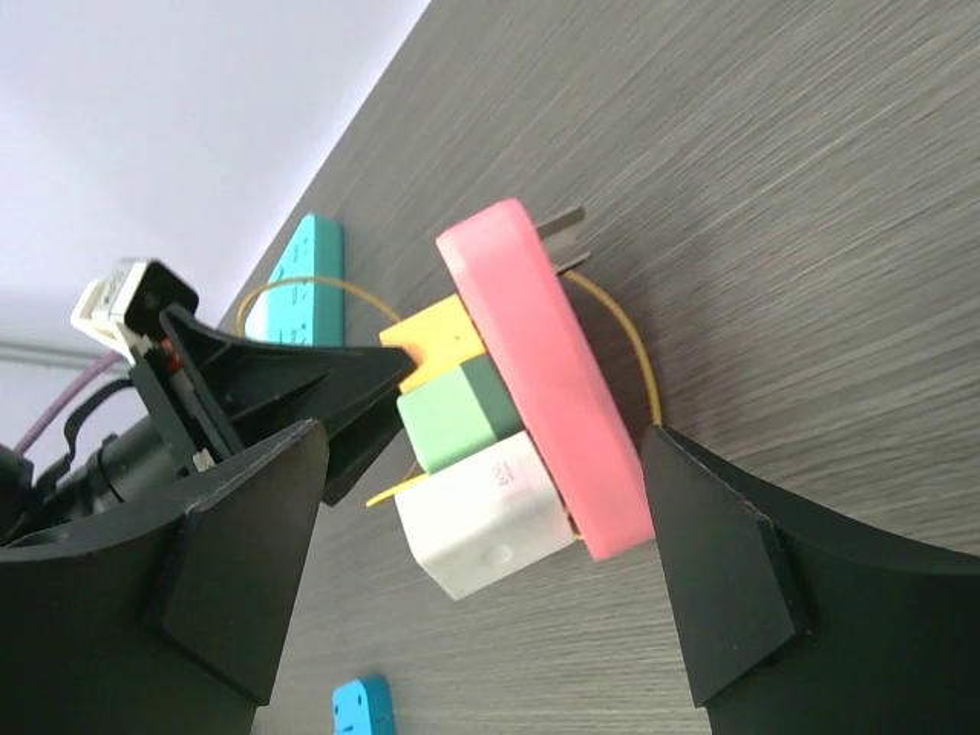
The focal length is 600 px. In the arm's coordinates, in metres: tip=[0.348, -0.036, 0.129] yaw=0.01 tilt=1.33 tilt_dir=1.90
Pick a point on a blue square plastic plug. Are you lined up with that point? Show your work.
Blue square plastic plug: at (362, 703)
Spot straight below the gripper: (737, 477)
Gap right in the picture ≈ -0.259 m
Gap up in the picture ≈ -0.116 m
Picture right, in the arm's axes = (cos(yaw), sin(yaw)) = (cos(0.01), sin(0.01)) = (1.000, 0.010)
Picture up, in the arm's axes = (-sin(yaw), cos(yaw)) = (-0.010, 1.000)
Move = gap right × picture right + gap up × picture up = -0.259 × (1.000, 0.010) + (-0.116) × (-0.010, 1.000) = (-0.258, -0.119) m
New position = tip + move = (0.348, -0.036) + (-0.258, -0.119) = (0.090, -0.155) m
Distance to move = √((-0.258)² + (-0.119)²) = 0.284 m
Lined up (within 0.02 m)? 0.284 ≥ 0.02, so no
